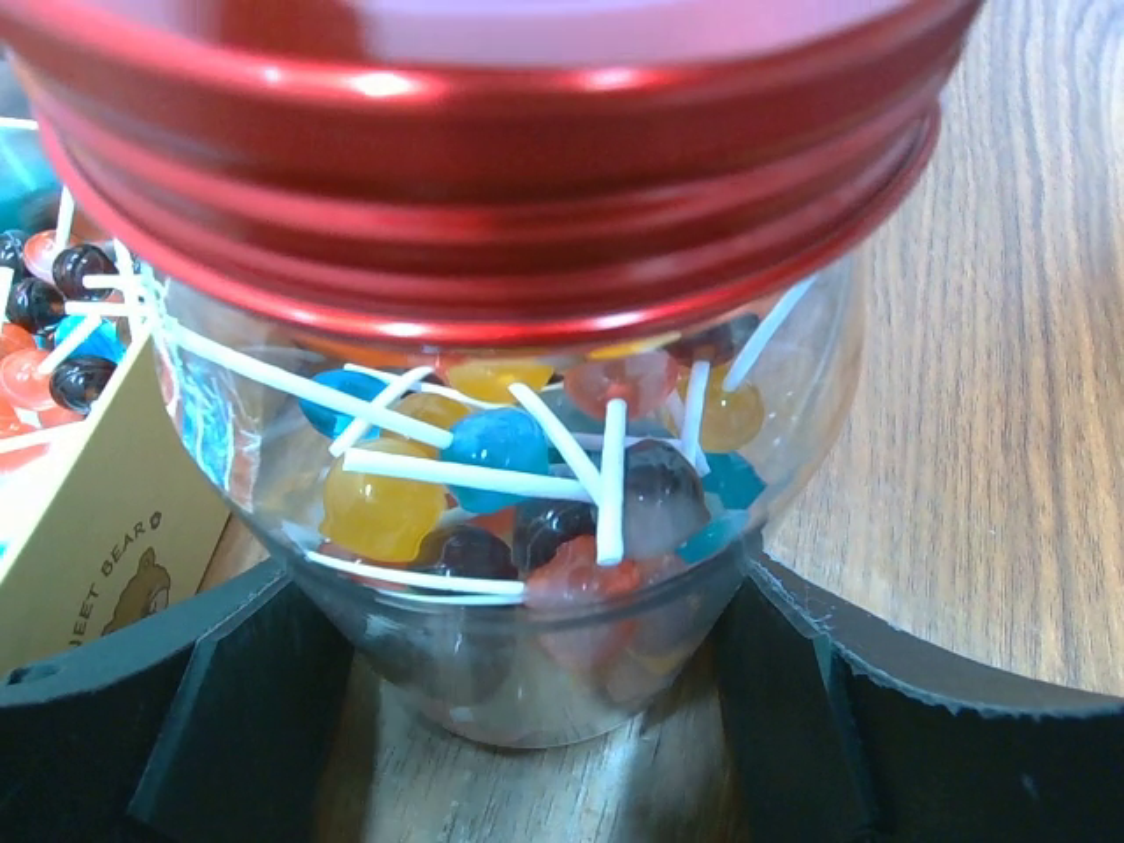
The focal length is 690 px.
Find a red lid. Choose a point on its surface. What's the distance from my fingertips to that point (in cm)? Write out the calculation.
Where the fingertips would meet: at (535, 540), depth: about 14.8 cm
Red lid: at (353, 197), depth: about 4.4 cm
Forward = object depth - fingertip depth = 4.4 - 14.8 = -10.4 cm
Right of the fingertips: about -0.6 cm
Down from the fingertips: about -3.9 cm
Total distance = sqrt(forward^2 + right^2 + down^2) = sqrt((-10.4)^2 + (-0.6)^2 + (-3.9)^2) = 11.1 cm
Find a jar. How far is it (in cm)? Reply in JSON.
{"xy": [510, 332], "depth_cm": 5.2}
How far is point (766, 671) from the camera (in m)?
0.102
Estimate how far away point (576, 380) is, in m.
0.062
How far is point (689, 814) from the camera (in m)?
0.126
